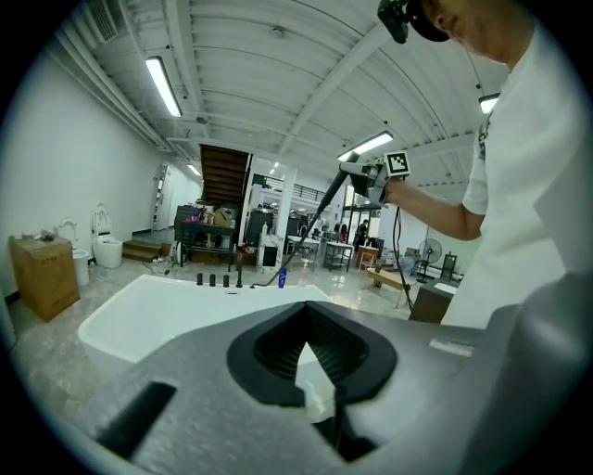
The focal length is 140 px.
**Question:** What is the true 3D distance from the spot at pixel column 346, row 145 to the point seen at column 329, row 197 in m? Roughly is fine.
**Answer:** I get 2.9 meters.

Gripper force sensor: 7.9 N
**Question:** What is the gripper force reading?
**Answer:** The gripper force reads 7.9 N.

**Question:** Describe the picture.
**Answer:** A person in a white shirt holds a gripper device near a white bathtub in a large workshop-like room with toilets, desks and a staircase.

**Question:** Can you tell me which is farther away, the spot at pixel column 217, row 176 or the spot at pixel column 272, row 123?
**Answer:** The spot at pixel column 217, row 176 lies farther out.

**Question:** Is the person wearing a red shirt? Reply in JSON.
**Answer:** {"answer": "no"}

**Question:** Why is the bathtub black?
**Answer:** It's actually white.

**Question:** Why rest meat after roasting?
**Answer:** Resting lets the juices redistribute so the meat stays moist when cut.

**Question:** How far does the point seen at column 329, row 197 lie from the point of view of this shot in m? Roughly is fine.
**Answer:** Looks like 0.4 meters.

